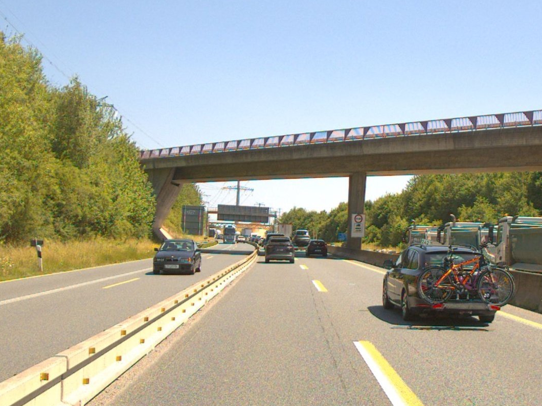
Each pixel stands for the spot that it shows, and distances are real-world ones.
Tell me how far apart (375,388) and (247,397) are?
1.41m

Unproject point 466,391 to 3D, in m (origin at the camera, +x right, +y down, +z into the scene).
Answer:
(2.01, 1.84, 8.33)

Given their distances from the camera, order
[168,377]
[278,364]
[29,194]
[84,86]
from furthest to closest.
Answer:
[84,86], [29,194], [278,364], [168,377]

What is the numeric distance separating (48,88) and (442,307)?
60.4m

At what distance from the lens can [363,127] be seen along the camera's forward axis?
223 ft

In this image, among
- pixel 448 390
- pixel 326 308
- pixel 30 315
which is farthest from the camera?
pixel 326 308

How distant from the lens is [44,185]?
148 feet

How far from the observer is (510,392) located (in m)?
8.14

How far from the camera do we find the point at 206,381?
28.7ft

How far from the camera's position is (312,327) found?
559 inches

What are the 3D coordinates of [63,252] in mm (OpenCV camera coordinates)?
(-10032, 2295, 40555)

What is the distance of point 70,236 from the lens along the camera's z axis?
4940cm

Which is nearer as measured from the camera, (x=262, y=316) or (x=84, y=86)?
(x=262, y=316)

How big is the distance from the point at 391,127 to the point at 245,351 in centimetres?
5523

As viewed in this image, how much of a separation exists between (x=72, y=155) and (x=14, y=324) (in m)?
41.6

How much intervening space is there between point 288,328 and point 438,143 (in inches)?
1913

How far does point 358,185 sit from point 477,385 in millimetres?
65426

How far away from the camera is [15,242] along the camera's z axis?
41.1 meters

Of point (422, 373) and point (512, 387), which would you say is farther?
point (422, 373)

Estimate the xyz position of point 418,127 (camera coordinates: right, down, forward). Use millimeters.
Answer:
(11223, -5499, 62683)

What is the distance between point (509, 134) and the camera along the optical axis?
55.1m

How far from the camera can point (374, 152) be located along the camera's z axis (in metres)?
66.7

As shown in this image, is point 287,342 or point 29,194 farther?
point 29,194
